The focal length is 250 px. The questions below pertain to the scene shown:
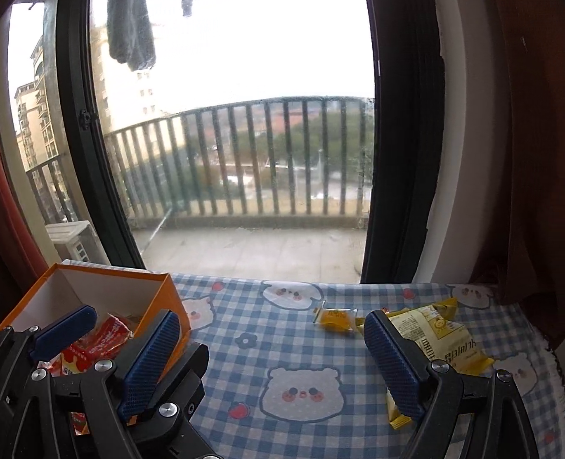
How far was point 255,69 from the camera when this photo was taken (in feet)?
1.485

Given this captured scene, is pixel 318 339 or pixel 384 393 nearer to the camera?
pixel 384 393

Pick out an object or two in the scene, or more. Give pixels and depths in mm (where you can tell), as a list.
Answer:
- small orange-yellow wrapped sweet [336, 318]: 347 mm
- dark-framed window [74, 134]
- yellow snack bag [438, 341]: 213 mm
- box [157, 291]
- balcony railing [256, 159]: 563 mm

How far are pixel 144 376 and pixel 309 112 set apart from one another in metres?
0.524

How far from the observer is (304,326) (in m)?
0.356

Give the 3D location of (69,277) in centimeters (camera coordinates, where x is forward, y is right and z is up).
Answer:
(34.6, -39.7, -8.3)

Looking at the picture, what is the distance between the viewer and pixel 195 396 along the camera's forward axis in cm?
7.7

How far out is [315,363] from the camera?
29.9 cm

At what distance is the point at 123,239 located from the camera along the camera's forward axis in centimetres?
68.6

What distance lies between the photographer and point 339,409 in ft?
0.782

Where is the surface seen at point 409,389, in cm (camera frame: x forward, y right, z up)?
(6.5, 4.3, -5.3)

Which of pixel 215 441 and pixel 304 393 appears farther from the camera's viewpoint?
pixel 304 393

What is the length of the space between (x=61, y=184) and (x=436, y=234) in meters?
2.912

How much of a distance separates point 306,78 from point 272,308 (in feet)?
1.450

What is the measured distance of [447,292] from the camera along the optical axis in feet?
1.207

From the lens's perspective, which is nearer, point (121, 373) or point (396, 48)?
point (121, 373)

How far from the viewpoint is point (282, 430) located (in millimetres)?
219

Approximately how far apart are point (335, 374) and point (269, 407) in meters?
0.094
